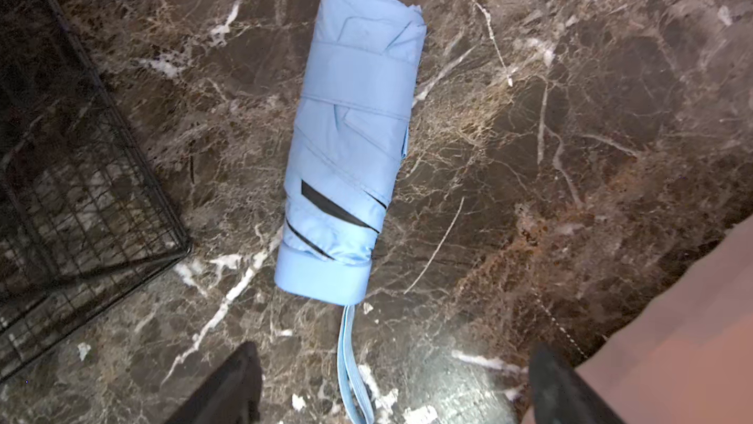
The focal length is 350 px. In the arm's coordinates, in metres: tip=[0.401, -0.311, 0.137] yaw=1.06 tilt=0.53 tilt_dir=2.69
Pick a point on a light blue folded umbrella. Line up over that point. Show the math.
Light blue folded umbrella: pixel (351, 140)
Where the gripper would land: (400, 259)
Error right in the picture ≈ -0.024 m
Error up in the picture ≈ 0.065 m
Picture right, in the arm's axes = (cos(yaw), sin(yaw)) = (cos(1.06), sin(1.06)) = (0.489, 0.872)
Picture up, in the arm's axes = (-sin(yaw), cos(yaw)) = (-0.872, 0.489)
Move = error right · picture right + error up · picture up = -0.024 · (0.489, 0.872) + 0.065 · (-0.872, 0.489) = (-0.068, 0.011) m
Goal = tip + move = (0.401, -0.311) + (-0.068, 0.011) = (0.333, -0.300) m
Distance to move = √((-0.068)² + 0.011²) = 0.069 m
Lined up already (within 0.02 m)? 0.069 ≥ 0.02, so no
